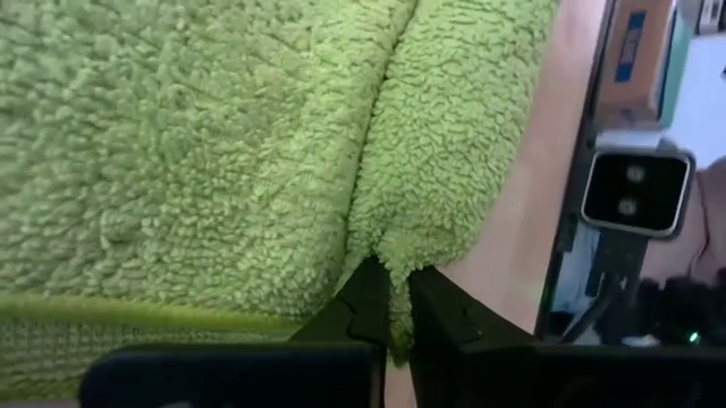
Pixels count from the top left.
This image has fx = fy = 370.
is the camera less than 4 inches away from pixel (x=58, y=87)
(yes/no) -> yes
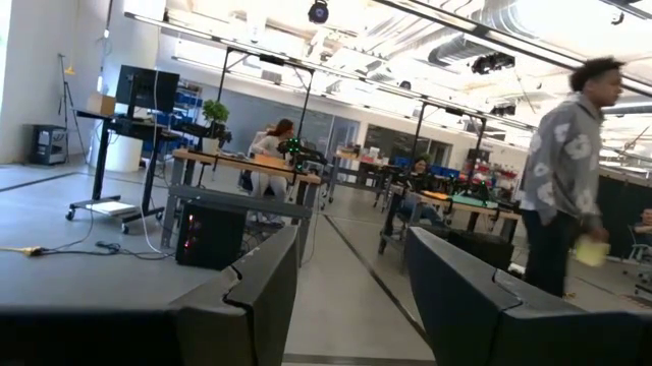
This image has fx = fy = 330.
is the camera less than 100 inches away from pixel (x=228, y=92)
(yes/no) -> no
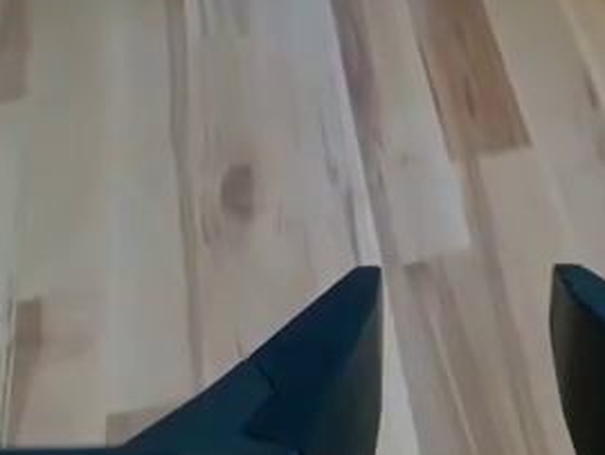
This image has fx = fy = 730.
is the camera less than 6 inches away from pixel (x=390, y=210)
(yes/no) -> no
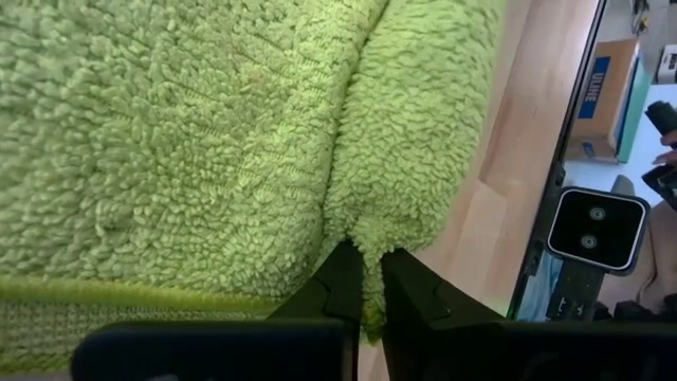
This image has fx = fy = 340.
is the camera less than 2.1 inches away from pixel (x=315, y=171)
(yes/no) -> no
